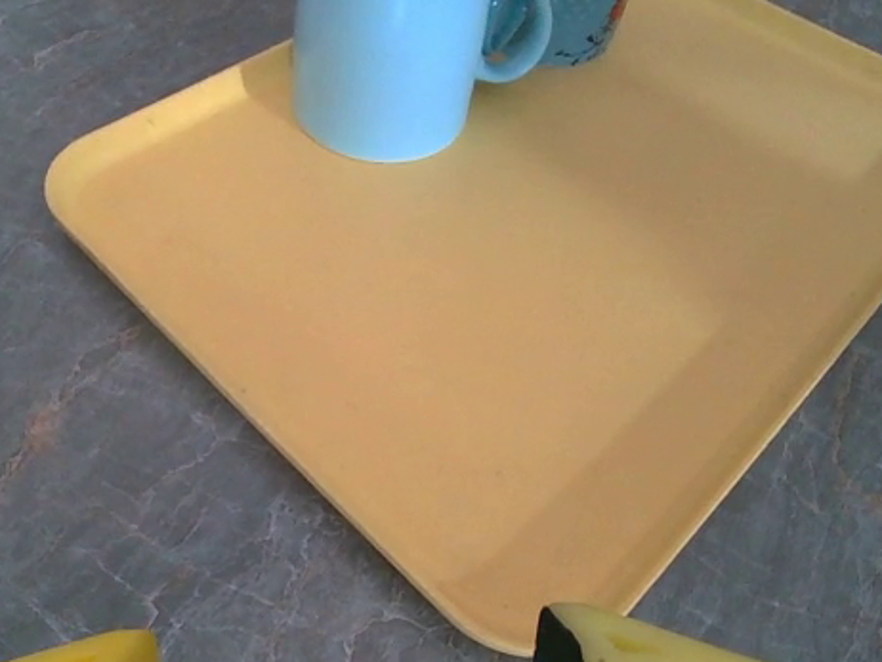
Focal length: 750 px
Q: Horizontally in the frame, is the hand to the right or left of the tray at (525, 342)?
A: Left
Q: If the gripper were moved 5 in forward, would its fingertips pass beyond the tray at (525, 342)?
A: No
